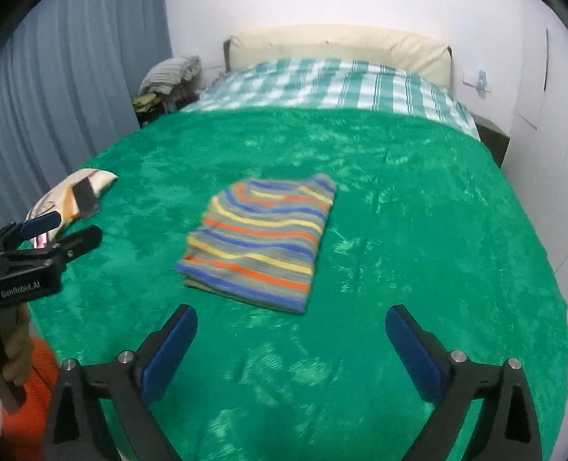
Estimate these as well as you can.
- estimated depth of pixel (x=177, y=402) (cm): 19.7
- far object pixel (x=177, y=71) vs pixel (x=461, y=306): pixel (x=177, y=71)
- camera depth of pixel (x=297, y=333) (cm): 25.6
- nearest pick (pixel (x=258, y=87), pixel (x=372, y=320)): pixel (x=372, y=320)
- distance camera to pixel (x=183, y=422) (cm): 17.9
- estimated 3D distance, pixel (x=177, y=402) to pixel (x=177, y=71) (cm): 233.5
